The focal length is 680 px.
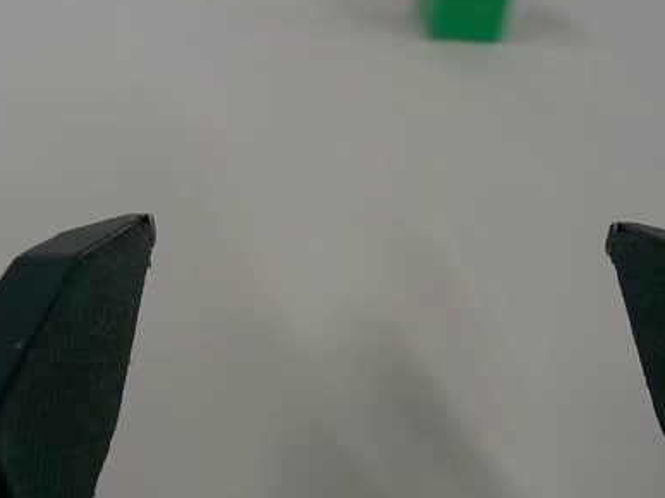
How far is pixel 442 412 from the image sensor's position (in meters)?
0.133

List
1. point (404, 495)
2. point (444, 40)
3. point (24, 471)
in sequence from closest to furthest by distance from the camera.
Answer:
point (24, 471), point (404, 495), point (444, 40)

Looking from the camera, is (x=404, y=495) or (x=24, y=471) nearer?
(x=24, y=471)

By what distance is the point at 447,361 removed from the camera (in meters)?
0.142

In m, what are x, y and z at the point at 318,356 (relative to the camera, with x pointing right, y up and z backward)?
(-0.003, -0.022, -0.139)

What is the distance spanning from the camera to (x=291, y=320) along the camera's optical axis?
0.145 meters

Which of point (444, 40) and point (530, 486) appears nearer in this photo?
point (530, 486)

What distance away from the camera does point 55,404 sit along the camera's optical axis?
0.230ft

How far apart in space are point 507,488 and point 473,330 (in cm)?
3.6

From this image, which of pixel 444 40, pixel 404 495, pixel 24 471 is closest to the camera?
pixel 24 471

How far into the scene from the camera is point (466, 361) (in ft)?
0.468

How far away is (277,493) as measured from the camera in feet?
0.382

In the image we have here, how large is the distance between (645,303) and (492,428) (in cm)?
4.8

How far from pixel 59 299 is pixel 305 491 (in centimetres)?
6.4

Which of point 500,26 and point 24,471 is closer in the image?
point 24,471

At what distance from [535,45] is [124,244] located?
0.715 ft

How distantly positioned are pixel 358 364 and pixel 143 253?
5.7cm

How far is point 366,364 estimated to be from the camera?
14.0 centimetres

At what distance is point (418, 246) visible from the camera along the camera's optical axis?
167 millimetres

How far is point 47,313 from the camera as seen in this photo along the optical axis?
2.69 inches

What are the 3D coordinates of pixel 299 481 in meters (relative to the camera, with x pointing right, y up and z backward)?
(-0.006, -0.040, -0.119)

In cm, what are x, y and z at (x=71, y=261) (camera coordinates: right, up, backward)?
(-2.9, -0.1, -7.5)

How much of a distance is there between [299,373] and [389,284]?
3.3 cm
